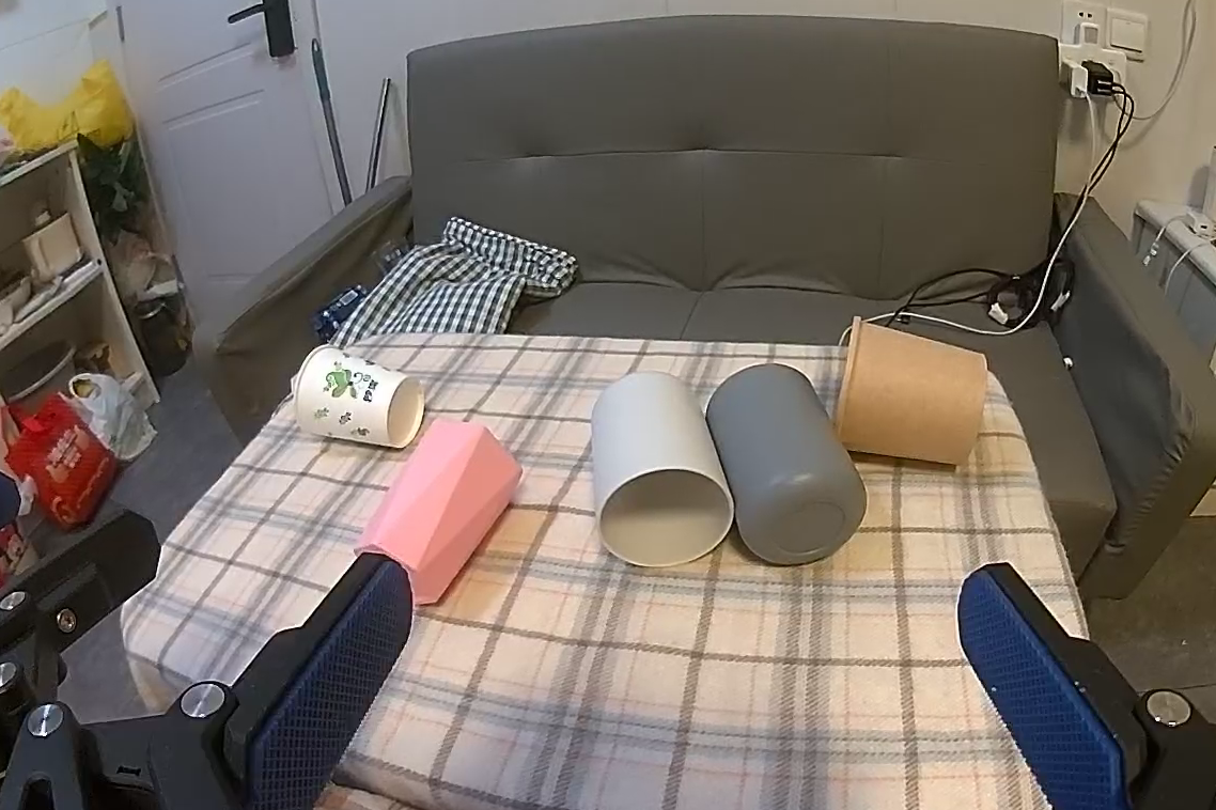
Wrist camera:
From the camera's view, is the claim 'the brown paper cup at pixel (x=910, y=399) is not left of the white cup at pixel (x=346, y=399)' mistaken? no
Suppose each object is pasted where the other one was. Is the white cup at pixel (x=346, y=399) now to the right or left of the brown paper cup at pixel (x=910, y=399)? right
